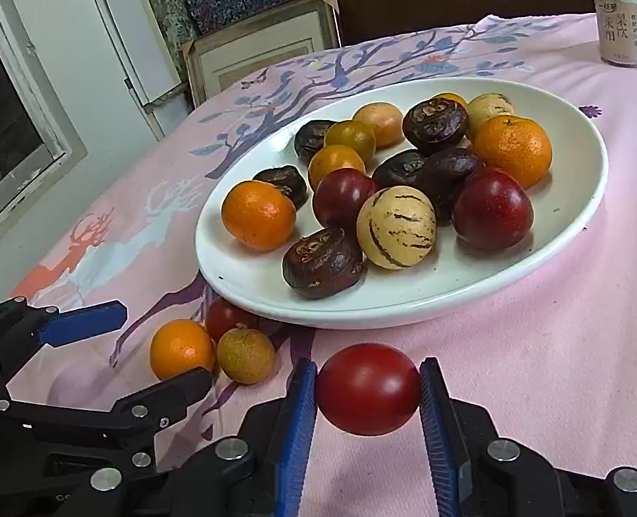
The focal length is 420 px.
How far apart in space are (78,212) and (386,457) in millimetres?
1399

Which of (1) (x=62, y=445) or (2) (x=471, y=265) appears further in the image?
(2) (x=471, y=265)

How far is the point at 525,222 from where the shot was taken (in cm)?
17.2

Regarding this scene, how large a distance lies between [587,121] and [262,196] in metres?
0.200

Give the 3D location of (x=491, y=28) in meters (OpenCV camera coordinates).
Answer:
(0.245, -0.342, 0.517)

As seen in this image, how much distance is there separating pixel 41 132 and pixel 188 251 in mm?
1275

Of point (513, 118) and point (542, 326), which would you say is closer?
point (542, 326)

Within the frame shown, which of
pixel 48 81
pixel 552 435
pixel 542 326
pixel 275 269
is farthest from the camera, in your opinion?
pixel 48 81

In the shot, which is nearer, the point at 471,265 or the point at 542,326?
the point at 542,326

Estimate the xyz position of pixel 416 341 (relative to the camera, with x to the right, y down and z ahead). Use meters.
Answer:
(0.044, 0.038, 0.185)

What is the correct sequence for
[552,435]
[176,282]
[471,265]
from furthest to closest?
[176,282], [471,265], [552,435]

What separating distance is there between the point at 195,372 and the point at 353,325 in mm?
82

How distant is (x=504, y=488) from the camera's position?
0.065 metres

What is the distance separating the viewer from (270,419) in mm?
93

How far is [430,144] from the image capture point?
0.793 ft

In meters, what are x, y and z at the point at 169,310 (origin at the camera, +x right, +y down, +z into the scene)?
(-0.102, 0.035, 0.275)

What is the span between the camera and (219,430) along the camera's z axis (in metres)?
0.186

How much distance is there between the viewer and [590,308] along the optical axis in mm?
157

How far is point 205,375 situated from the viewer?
193 mm

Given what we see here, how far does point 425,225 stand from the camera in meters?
0.193

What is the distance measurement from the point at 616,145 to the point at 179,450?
327mm

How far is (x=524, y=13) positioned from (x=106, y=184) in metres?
1.422

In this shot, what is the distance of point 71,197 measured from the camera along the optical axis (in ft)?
4.013
